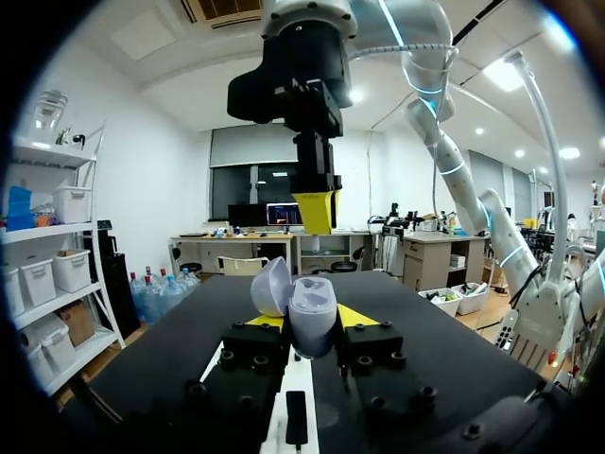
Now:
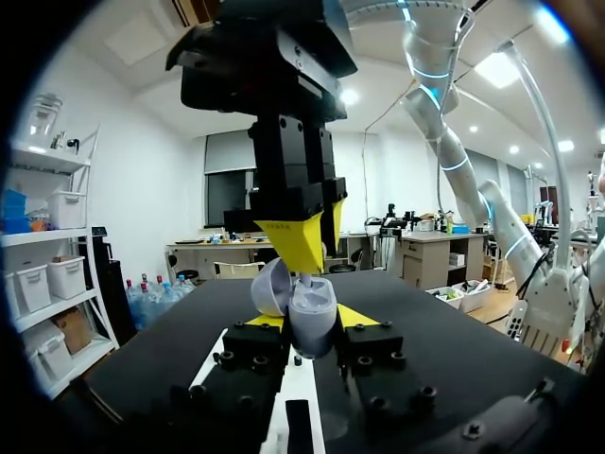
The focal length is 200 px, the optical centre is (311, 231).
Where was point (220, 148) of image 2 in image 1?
[226, 143]
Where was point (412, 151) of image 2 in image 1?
[418, 151]
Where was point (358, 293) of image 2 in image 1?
[358, 293]
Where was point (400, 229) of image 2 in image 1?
[402, 229]
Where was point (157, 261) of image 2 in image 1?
[161, 254]
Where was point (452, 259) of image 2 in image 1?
[452, 261]
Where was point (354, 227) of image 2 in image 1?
[358, 224]
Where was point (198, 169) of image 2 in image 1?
[203, 163]
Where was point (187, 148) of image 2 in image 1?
[193, 142]
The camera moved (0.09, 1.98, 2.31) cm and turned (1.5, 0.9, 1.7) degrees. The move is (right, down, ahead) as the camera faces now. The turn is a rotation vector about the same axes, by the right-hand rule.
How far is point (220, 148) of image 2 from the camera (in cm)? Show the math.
Same point in image 1: (226, 143)
Lens distortion: too large to triangulate
Depth ~ 287.7 cm
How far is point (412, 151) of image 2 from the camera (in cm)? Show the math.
Same point in image 1: (418, 151)
Lens distortion: too large to triangulate
Depth ~ 287.2 cm
